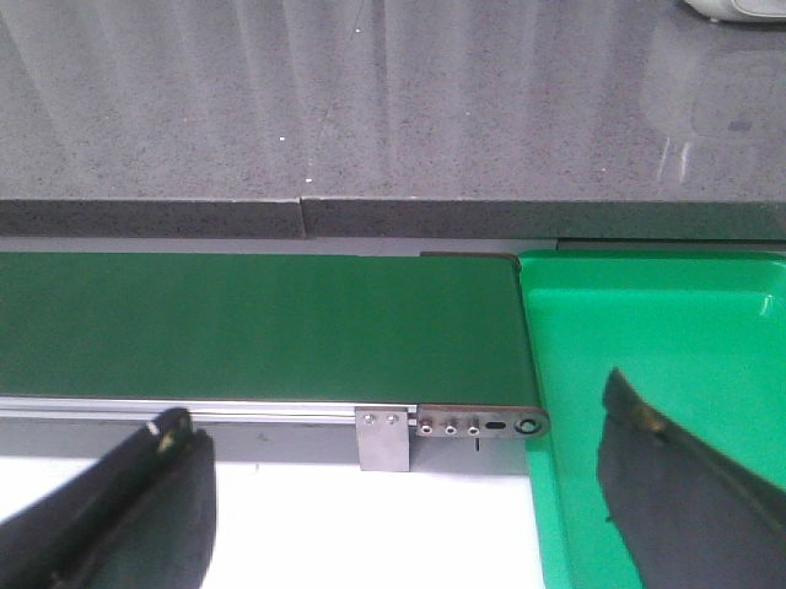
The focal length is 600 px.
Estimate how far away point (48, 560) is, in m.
0.068
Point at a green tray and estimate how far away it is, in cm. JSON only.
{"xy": [692, 325], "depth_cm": 51.5}
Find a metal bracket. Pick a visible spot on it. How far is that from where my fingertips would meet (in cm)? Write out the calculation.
Where the fingertips would meet: pixel (404, 446), depth ≈ 11.7 cm
Metal bracket: pixel (381, 426), depth ≈ 38.4 cm
Ahead = object depth - fingertip depth = 38.4 - 11.7 = 26.7 cm
Right of the fingertips ≈ -0.8 cm
Down from the fingertips ≈ 6.1 cm
Total distance = sqrt(ahead^2 + right^2 + down^2) = sqrt(26.7^2 + (-0.8)^2 + 6.1^2) = 27.4 cm
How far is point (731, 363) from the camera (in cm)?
48.3
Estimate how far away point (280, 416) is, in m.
0.383
